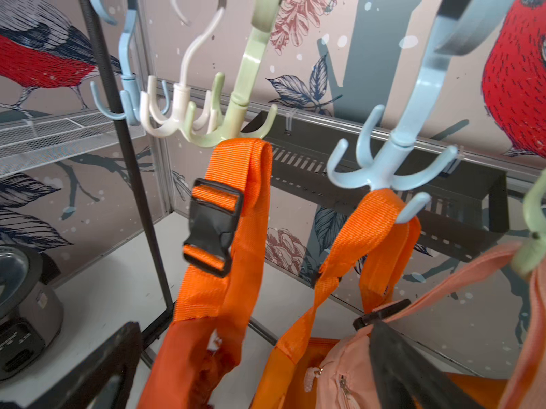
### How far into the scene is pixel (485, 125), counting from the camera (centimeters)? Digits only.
38.6

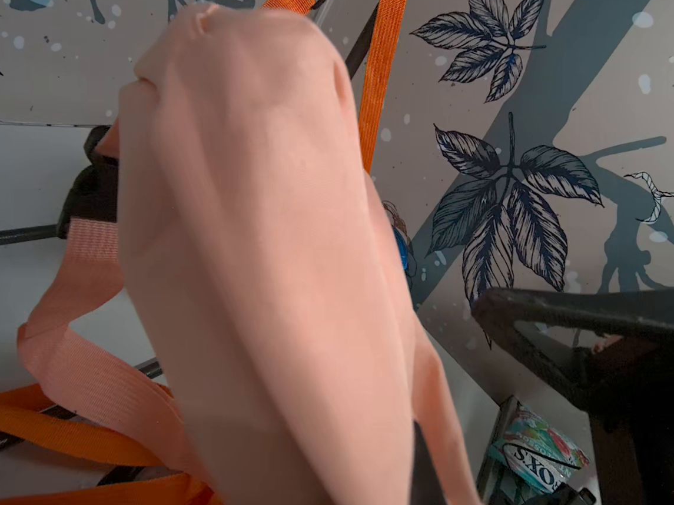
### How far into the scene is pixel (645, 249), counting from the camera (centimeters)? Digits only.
51.6

